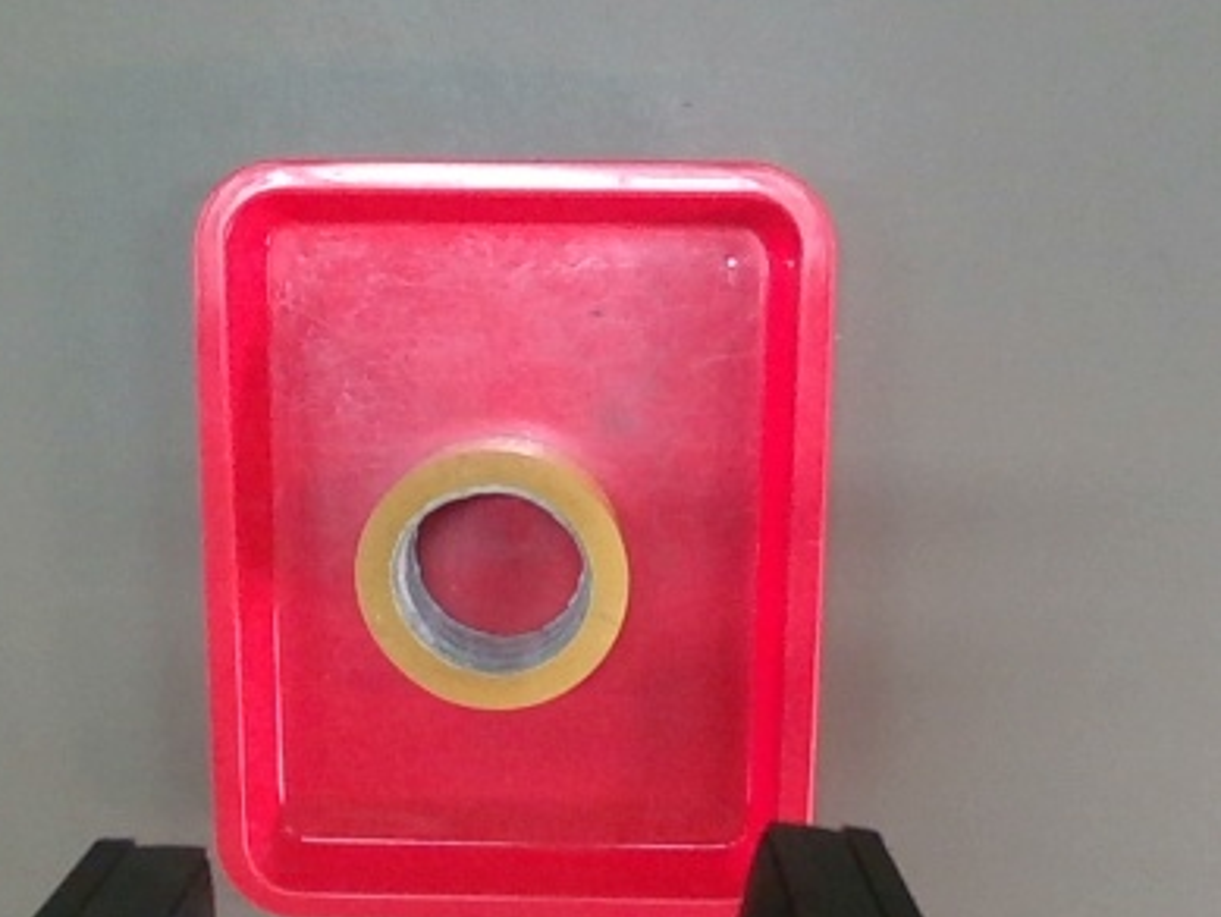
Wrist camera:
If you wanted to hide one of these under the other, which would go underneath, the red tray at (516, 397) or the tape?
the tape
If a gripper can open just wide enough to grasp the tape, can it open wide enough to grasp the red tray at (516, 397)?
no
